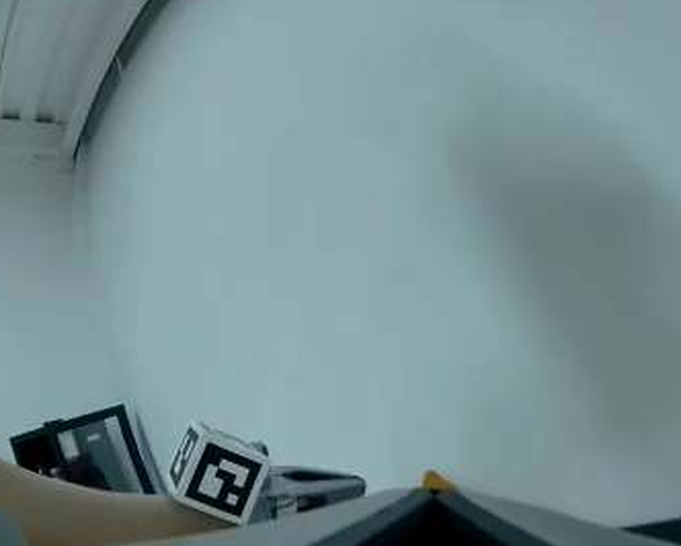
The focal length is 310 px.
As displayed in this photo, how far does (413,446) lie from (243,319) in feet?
1.515

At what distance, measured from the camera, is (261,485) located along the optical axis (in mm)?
236

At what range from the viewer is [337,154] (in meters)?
0.549

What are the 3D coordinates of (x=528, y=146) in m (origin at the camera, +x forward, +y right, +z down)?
(0.348, 0.229, -0.175)

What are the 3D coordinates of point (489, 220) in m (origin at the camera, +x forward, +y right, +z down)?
(0.378, 0.190, -0.075)

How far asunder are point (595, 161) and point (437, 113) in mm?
233

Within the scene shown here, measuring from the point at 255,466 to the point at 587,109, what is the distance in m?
0.538

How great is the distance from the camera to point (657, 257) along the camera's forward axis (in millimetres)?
240

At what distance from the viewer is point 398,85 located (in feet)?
1.567

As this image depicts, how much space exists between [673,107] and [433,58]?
348 millimetres

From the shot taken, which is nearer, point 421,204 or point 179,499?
point 179,499

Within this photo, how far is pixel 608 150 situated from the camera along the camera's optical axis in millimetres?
282

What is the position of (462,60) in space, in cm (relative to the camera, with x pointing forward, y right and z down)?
(41.1, 15.9, -32.7)

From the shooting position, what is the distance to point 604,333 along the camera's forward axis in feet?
0.901

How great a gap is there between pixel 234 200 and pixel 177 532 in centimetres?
65.6

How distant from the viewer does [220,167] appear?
78.8cm

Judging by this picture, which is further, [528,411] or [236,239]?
[236,239]

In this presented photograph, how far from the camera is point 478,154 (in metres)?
0.391

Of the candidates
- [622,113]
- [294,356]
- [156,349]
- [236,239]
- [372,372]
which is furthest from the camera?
[156,349]

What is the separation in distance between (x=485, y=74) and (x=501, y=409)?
47.9 cm

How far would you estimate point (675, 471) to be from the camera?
0.605ft

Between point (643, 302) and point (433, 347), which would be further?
point (433, 347)

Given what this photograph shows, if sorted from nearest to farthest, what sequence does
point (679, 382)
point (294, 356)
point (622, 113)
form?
point (679, 382)
point (622, 113)
point (294, 356)
